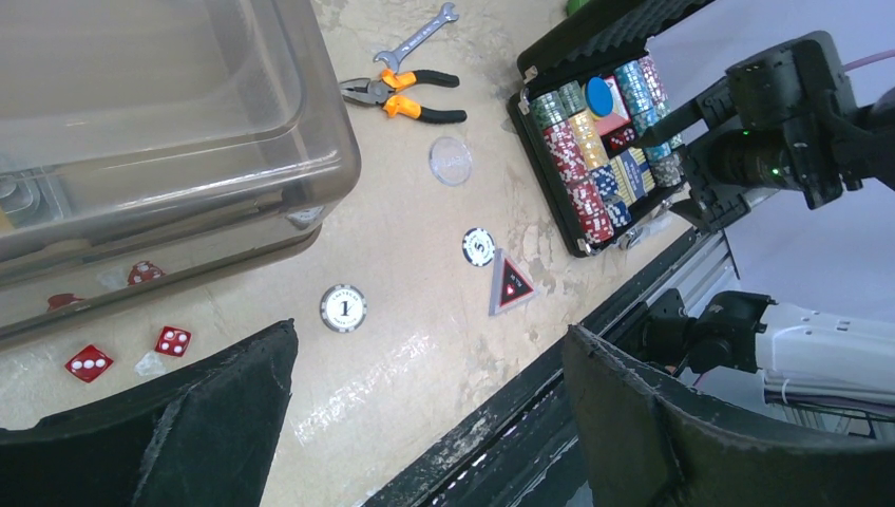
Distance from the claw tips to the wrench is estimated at thirty-seven centimetres.
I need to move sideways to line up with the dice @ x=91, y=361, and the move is twenty-one centimetres left.
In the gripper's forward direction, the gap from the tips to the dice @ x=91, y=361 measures five centimetres.
